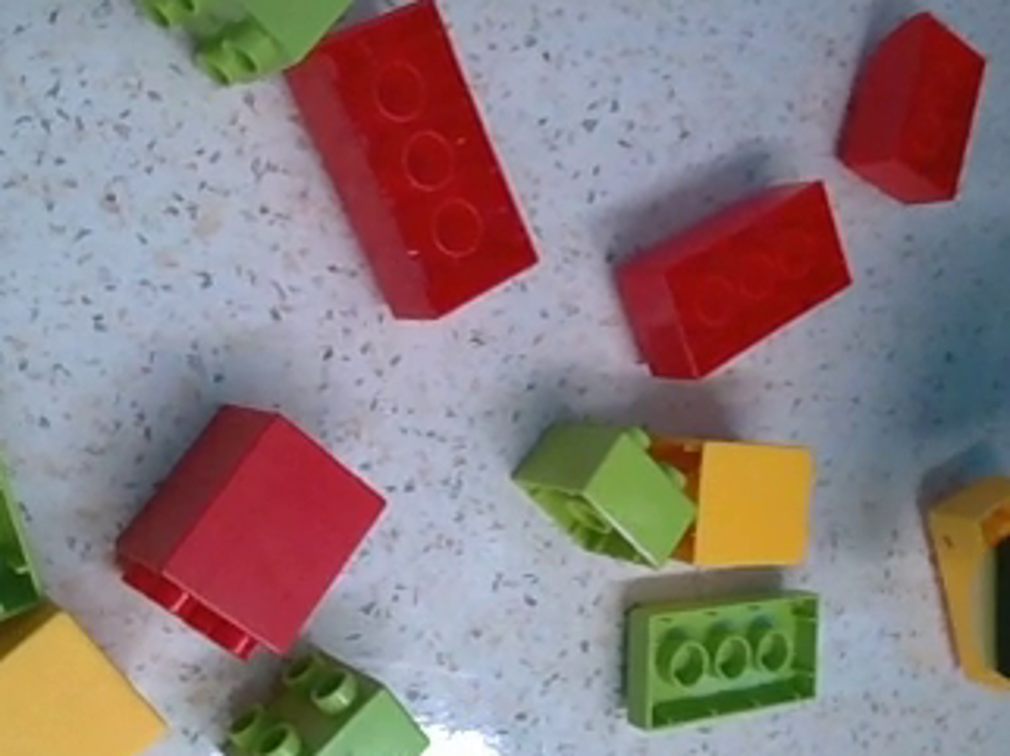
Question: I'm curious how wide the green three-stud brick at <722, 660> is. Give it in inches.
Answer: About 1.3 inches

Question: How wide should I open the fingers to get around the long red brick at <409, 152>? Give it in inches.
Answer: About 1.4 inches

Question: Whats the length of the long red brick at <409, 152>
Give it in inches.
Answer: About 2.5 inches

